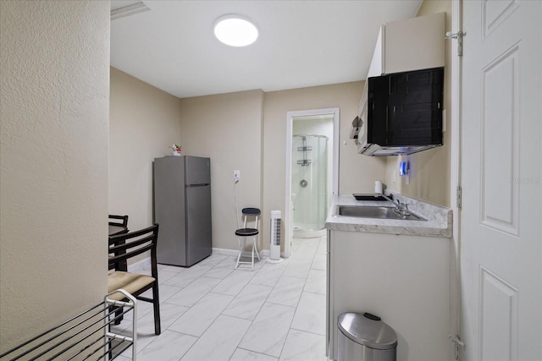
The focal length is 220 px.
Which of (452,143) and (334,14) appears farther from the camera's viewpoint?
(334,14)

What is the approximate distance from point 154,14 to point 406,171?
2.60 m

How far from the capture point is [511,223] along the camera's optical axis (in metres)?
0.81

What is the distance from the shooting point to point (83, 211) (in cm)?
98

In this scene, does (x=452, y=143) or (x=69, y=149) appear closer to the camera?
(x=69, y=149)

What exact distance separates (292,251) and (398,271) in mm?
2556

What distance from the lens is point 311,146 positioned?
489 centimetres

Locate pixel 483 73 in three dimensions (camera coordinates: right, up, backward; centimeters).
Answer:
(93, 47, -98)

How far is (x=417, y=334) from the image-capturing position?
51.3 inches

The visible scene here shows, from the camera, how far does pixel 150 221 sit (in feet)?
10.8

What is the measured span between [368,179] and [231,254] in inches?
92.9

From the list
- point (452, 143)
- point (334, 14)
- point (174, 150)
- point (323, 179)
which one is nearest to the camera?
point (452, 143)

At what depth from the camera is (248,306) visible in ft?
7.02

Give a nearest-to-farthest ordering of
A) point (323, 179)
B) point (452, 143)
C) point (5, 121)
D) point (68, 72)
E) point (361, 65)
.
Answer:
1. point (5, 121)
2. point (68, 72)
3. point (452, 143)
4. point (361, 65)
5. point (323, 179)

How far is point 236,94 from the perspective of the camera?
3.54 metres

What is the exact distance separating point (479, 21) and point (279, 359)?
7.14ft

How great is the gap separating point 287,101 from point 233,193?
1.66 meters

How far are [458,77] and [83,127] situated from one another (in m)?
1.84

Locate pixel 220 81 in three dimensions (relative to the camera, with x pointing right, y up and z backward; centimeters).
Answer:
(-71, 140, -317)

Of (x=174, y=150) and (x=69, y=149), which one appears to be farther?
(x=174, y=150)

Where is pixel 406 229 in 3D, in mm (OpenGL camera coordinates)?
(782, -284, -1300)

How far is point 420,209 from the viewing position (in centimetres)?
172

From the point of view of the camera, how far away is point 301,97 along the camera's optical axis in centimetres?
340
